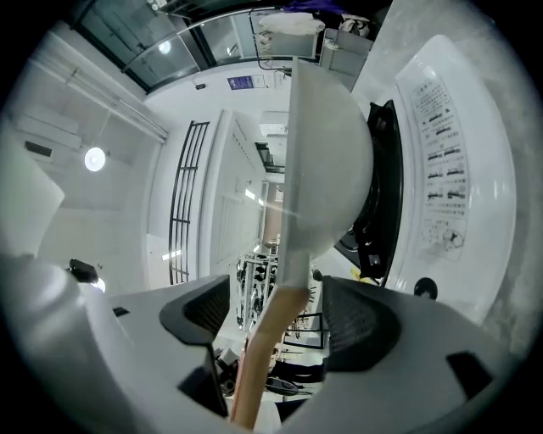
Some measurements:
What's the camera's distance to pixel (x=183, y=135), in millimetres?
2828
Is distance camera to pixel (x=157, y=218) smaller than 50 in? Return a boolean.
False
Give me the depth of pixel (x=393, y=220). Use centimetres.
10
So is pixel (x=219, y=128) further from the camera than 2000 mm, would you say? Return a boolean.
True
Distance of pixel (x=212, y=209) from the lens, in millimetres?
2599
